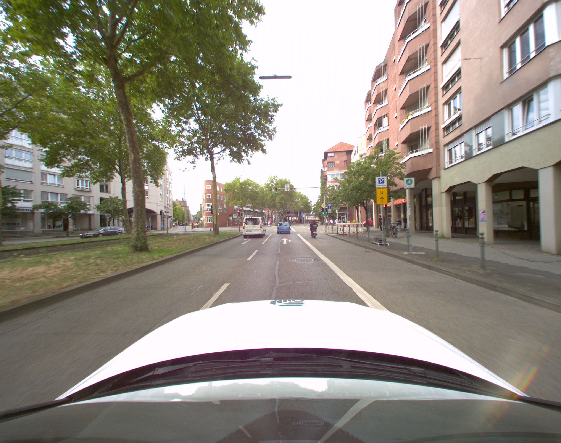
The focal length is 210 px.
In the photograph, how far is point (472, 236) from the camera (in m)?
14.2

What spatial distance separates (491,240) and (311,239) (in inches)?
421

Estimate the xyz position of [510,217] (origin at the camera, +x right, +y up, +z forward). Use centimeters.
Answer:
(1290, 15, 1195)

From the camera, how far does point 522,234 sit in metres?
11.8

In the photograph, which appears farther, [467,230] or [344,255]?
[467,230]

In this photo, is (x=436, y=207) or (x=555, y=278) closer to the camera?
(x=555, y=278)

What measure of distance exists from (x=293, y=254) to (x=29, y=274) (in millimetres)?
8211

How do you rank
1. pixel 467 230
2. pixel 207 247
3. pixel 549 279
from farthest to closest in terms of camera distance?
pixel 467 230
pixel 207 247
pixel 549 279

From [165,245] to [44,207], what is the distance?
27.9 metres

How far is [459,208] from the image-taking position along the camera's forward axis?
17235 mm

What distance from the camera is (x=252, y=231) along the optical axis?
18.9 m

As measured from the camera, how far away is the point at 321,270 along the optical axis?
6.55m

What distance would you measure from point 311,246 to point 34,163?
4140 cm

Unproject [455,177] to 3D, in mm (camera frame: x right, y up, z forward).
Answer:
(10502, 2630, 12912)

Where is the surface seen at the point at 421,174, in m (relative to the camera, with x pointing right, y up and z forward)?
(10.46, 3.45, 16.06)

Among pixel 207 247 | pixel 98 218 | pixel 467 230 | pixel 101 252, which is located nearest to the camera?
pixel 101 252

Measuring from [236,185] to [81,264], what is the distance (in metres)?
61.6

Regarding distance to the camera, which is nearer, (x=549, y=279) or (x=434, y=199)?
(x=549, y=279)

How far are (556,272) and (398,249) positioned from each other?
4.79 m

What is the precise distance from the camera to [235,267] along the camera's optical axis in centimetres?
711

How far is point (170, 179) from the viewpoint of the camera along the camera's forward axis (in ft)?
239

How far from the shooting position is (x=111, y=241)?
55.7 ft

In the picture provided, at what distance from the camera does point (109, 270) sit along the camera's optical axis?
6.02 m
